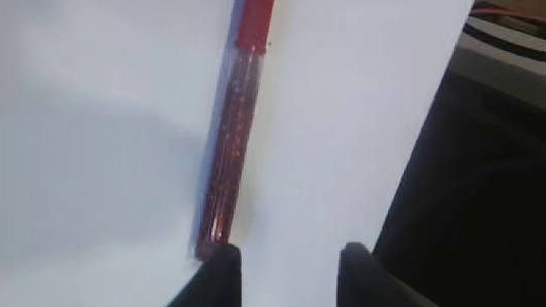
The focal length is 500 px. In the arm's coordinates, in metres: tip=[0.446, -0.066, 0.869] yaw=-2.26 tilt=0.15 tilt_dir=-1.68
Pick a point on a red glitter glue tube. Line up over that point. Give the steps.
Red glitter glue tube: at (235, 113)
Going straight down, the gripper lands at: (257, 149)
Gap right in the image ≈ -0.010 m
Gap up in the image ≈ 0.019 m
Image right, in the arm's axes = (cos(yaw), sin(yaw)) = (cos(-2.26), sin(-2.26)) = (-0.636, -0.772)
Image up, in the arm's axes = (-sin(yaw), cos(yaw)) = (0.772, -0.636)
Move = gap right * image right + gap up * image up = -0.010 * (-0.636, -0.772) + 0.019 * (0.772, -0.636) = (0.021, -0.004) m
Target = tip + move = (0.446, -0.066) + (0.021, -0.004) = (0.467, -0.070) m
Length of the move = sqrt(0.021^2 + (-0.004)^2) = 0.021 m
Lined up already (within 0.02 m)? 0.021 >= 0.02, so no
